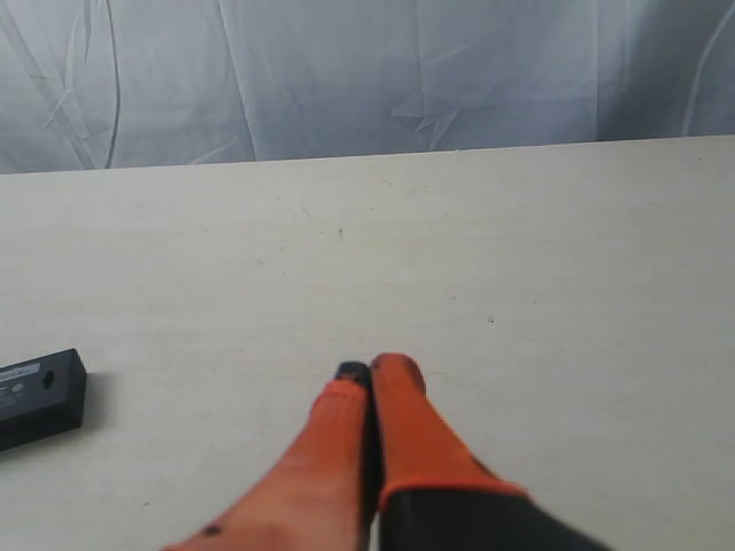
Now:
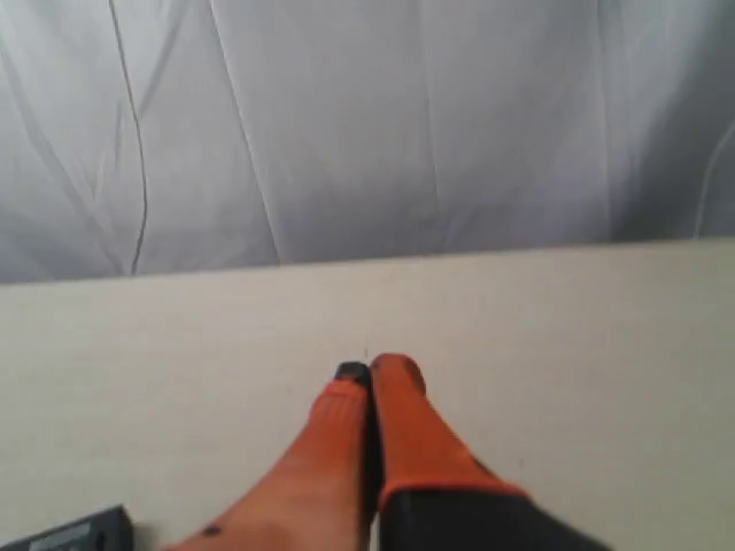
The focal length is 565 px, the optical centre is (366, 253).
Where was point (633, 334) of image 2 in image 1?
[613, 207]
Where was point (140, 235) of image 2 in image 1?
[112, 128]
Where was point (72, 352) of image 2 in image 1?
[35, 224]
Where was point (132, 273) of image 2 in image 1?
[104, 168]
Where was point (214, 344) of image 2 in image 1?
[183, 218]
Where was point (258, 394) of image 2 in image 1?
[226, 258]
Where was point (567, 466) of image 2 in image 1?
[538, 314]
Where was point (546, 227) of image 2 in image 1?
[532, 126]
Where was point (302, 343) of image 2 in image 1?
[274, 217]
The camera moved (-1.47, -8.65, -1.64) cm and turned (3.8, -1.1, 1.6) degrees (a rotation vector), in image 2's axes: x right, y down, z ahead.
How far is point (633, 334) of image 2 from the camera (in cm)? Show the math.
In image 1: (613, 207)
Lens distortion: small
Without the rotation = (613, 207) rotated by (-3.8, 1.1, -1.6) degrees = (624, 237)
Shift in y = 237 - 334 = -97 px
Pixels from centre = 237 - 253 = -16 px
Depth = (focal length * move down - pixels from centre * move ahead) / shift = (565 * (-8.65) - (-16) * (-1.64)) / (-97) = (-4887.25 - 26.24) / (-97) = -4913.49 / (-97) = 50.7 cm
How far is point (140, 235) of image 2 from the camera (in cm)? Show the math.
In image 1: (112, 128)
Lens distortion: small
Without the rotation = (112, 128) rotated by (-3.8, 1.1, -1.6) degrees = (125, 174)
Shift in y = 174 - 235 = -61 px
Pixels from centre = 174 - 253 = -79 px
Depth = (focal length * move down - pixels from centre * move ahead) / shift = (565 * (-8.65) - (-79) * (-1.64)) / (-61) = (-4887.25 - 129.56) / (-61) = -5016.81 / (-61) = 82.2 cm
